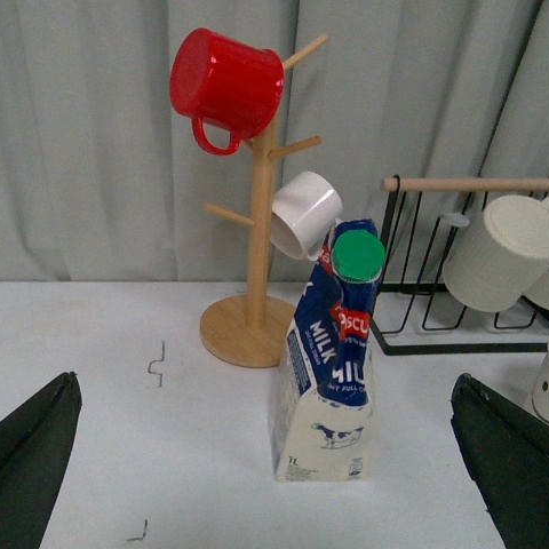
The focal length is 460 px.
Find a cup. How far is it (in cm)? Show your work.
Pixel: (228, 82)
Edge pixels: (204, 149), (239, 43)
Apparent span = sqrt((239 - 204)**2 + (149 - 43)**2) = 112 px
Actual span ~ 8.3 cm
Depth = focal length * actual span / apparent span = 460 * 8.3 / 112 = 34.1 cm
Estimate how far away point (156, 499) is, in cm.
35.3
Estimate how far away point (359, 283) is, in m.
0.27
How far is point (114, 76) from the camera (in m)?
0.46
